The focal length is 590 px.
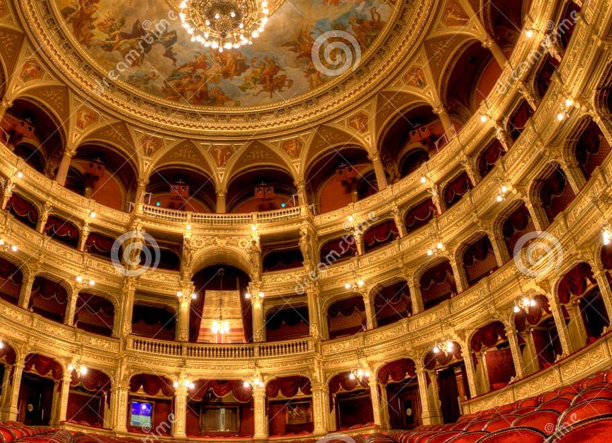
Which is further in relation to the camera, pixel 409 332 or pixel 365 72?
pixel 365 72

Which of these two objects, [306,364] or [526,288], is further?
[306,364]

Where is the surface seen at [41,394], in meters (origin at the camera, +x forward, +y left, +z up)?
(16.29, 7.37, -4.81)

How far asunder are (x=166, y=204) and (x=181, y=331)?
5626 millimetres

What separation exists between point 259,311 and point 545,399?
35.4 feet

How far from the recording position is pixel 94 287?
18177 mm

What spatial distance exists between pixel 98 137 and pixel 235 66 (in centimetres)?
568

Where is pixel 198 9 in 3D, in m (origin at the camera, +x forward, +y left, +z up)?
(17.92, 3.37, 6.64)

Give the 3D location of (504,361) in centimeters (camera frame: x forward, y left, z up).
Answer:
(1564, -479, -338)

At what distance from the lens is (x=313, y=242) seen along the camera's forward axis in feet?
66.2

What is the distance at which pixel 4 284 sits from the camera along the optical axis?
16.8 meters

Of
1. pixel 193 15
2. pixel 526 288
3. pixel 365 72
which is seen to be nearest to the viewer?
pixel 526 288

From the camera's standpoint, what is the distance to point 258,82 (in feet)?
72.1

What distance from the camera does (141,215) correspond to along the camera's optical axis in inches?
775

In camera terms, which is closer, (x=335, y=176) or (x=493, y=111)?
(x=493, y=111)

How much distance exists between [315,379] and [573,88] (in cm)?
1013

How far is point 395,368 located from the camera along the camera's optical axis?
1764cm

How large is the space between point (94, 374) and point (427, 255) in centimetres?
1026

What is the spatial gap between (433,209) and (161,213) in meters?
8.97

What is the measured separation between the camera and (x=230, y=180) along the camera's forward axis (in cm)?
2267

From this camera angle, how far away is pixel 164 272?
1946 centimetres

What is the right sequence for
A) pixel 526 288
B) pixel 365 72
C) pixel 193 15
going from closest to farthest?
1. pixel 526 288
2. pixel 193 15
3. pixel 365 72

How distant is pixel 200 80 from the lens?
2169cm
